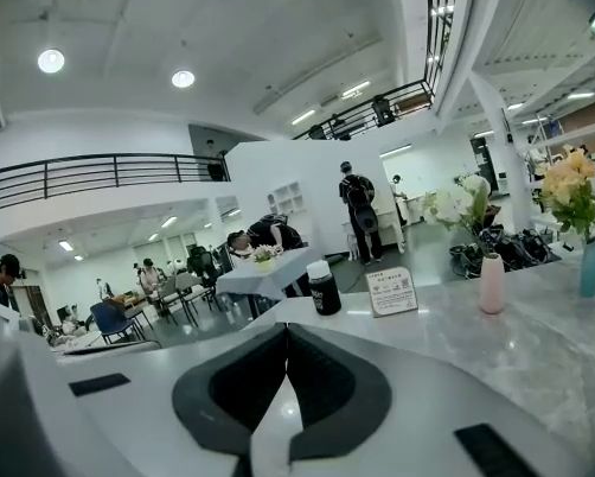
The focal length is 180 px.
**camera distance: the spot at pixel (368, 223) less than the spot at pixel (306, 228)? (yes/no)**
yes

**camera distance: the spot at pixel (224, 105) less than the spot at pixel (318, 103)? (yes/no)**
yes

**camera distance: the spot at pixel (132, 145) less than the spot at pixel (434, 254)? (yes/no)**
no

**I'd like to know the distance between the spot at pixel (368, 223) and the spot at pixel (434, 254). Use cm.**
114

